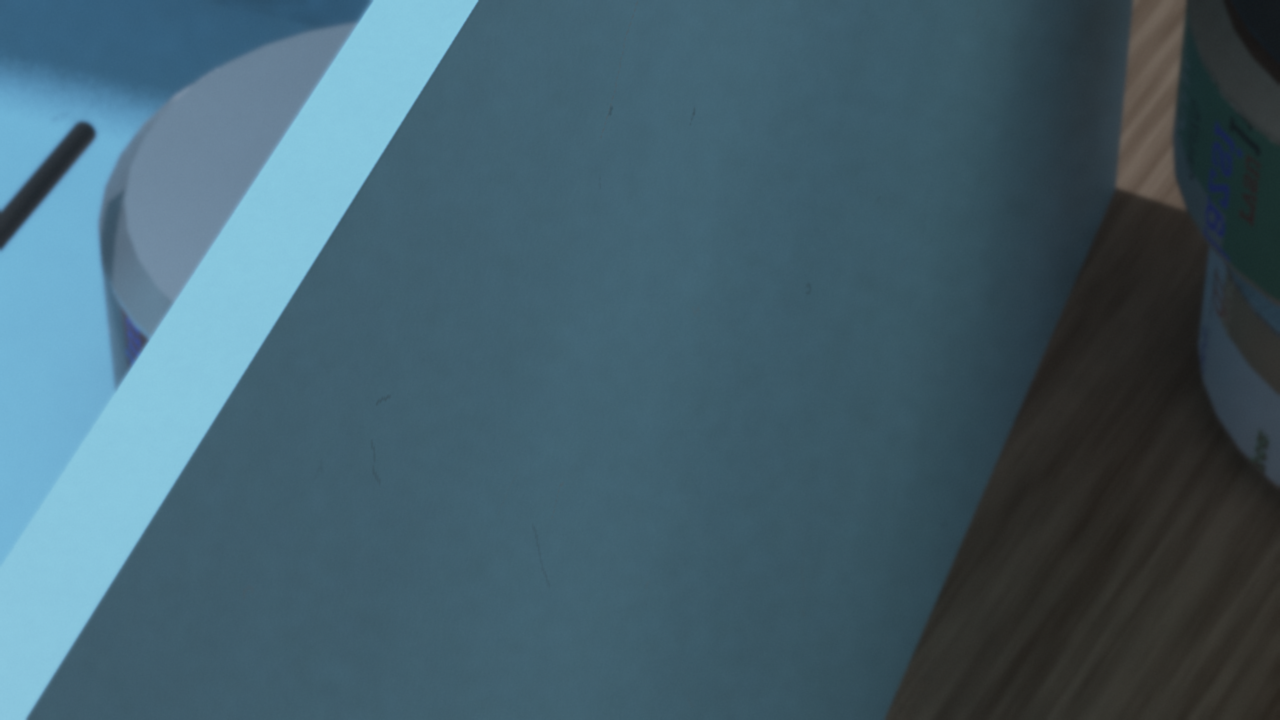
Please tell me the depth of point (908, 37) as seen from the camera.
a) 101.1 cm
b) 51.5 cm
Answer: b
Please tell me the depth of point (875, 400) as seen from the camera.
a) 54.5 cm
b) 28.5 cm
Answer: a
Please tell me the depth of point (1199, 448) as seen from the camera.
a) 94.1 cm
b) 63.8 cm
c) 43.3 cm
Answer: b
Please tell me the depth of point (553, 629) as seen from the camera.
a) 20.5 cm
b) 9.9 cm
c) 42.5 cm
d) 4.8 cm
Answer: c
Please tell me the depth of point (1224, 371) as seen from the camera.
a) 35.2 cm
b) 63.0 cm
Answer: b
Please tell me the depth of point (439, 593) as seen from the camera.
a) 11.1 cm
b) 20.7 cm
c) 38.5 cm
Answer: c
